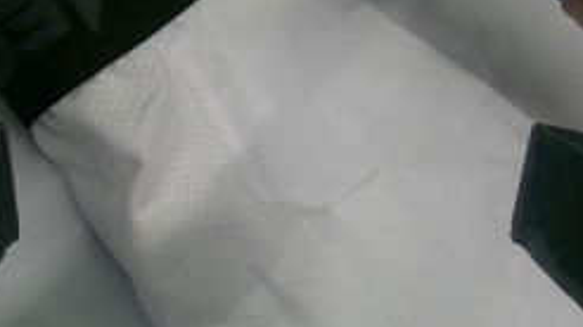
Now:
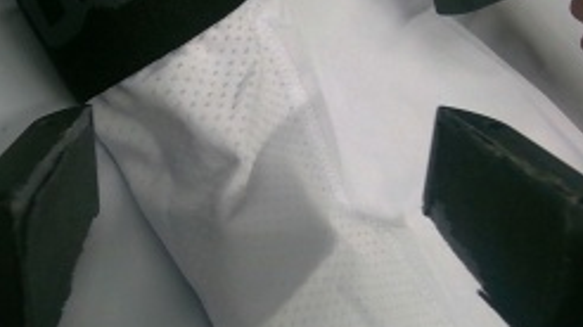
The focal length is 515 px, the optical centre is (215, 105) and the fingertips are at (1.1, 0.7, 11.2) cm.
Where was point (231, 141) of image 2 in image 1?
[134, 147]
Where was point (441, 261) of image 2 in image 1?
[367, 241]
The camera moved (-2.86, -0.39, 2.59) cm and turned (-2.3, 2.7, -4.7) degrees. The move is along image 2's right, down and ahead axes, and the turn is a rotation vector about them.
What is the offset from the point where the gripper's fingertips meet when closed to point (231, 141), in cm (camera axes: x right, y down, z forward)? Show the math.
Same point in image 1: (134, 147)
Lens distortion: small
With the camera's turn undone = (134, 147) rotated by (2.3, -2.7, 4.7) degrees = (107, 119)
Disparity in x = 107 - 231 = -124 px
Pixels from centre = 107 - 215 = -108 px
Depth = (focal length * move right - pixels from centre * move ahead) / disparity = (515 * (-2.86) - (-108) * 2.59) / (-124) = (-1472.9 - (-279.72)) / (-124) = -1193.18 / (-124) = 9.6 cm
Right of the camera = (x - centre x) * depth / focal length = (231 - 215) * 9.6 / 515 = 0.3 cm
Down from the camera = (y - centre y) * depth / focal length = (141 - 105) * 9.6 / 515 = 0.7 cm
Offset = (right, down, depth) - fingertips = (0.3, 0.7, 9.6) - (1.1, 0.7, 11.2) = (-0.8, 0.0, -1.6) cm
Would closing now pinch that exact spot? yes
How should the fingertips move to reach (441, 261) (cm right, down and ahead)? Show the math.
Same point in image 1: (367, 241)
Lens distortion: small
With the camera's turn undone = (367, 241) rotated by (2.3, -2.7, 4.7) degrees = (329, 228)
Disparity in x = 329 - 441 = -112 px
Pixels from centre = 329 - 215 = 114 px
Depth = (focal length * move right - pixels from centre * move ahead) / disparity = (515 * (-2.86) - 114 * 2.59) / (-112) = (-1472.9 - 295.26) / (-112) = -1768.16 / (-112) = 15.8 cm
Right of the camera = (x - centre x) * depth / focal length = (441 - 215) * 15.8 / 515 = 6.9 cm
Down from the camera = (y - centre y) * depth / focal length = (261 - 105) * 15.8 / 515 = 4.8 cm
Offset = (right, down, depth) - fingertips = (6.9, 4.8, 15.8) - (1.1, 0.7, 11.2) = (5.8, 4.1, 4.6) cm
Would closing now pinch that exact spot? no
